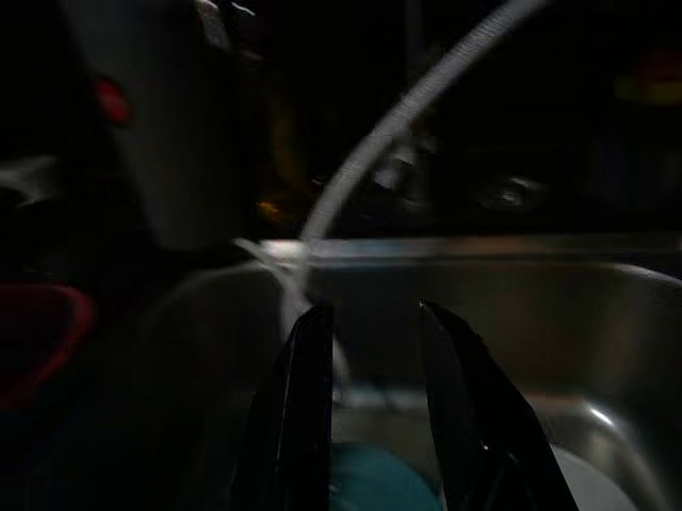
How far apart, point to point, are the point at (324, 315) and the point at (387, 260)? (Unit: cm) Round it. Digits only.
34

which is nearer, the point at (99, 364) or the point at (46, 172)
point at (99, 364)

Compare the point at (325, 361) with the point at (409, 472): which one is closer to the camera?
point at (325, 361)

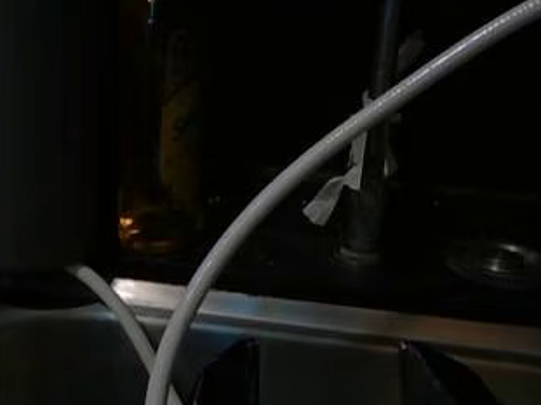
How far apart, point to point, are the point at (0, 7) and the point at (319, 303)? (Unit: cm) Round it. Digits only.
27

which is nearer, the point at (46, 400) or the point at (0, 7)
point at (0, 7)

Compare the point at (180, 329) with the point at (61, 61): which one is closer to the camera?
point at (180, 329)

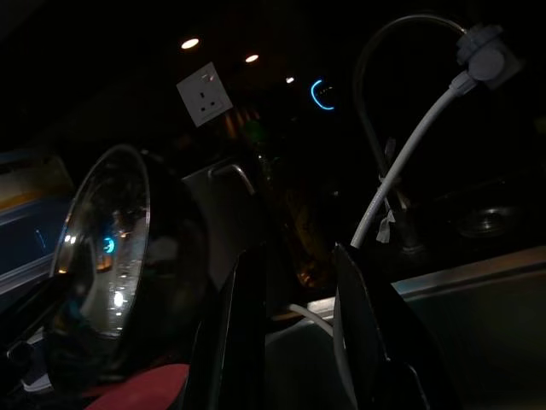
How far apart, point to point, are the point at (213, 90) and the point at (506, 266)? (Unit: cm) Round it. Digits only.
49

which is nearer, the point at (370, 333) or the point at (358, 239)
point at (370, 333)

Compare the point at (467, 46) with the point at (506, 266): which one is closer to the camera?
point at (467, 46)

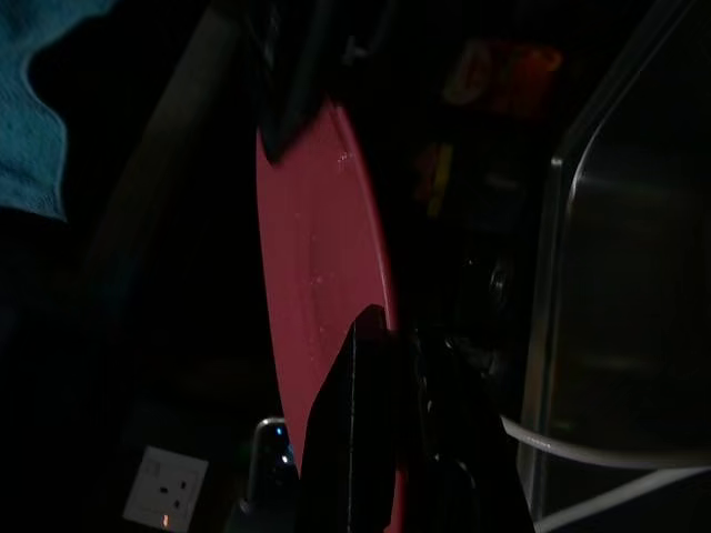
How far apart, point to point, are the point at (487, 63) and the point at (324, 127)? (Unit: cm) Round it. Digits only.
49

which is nearer, the point at (476, 98) or the point at (312, 330)
point at (312, 330)

Compare the point at (324, 127) with the point at (293, 322): which one is closer to the camera?
point at (324, 127)

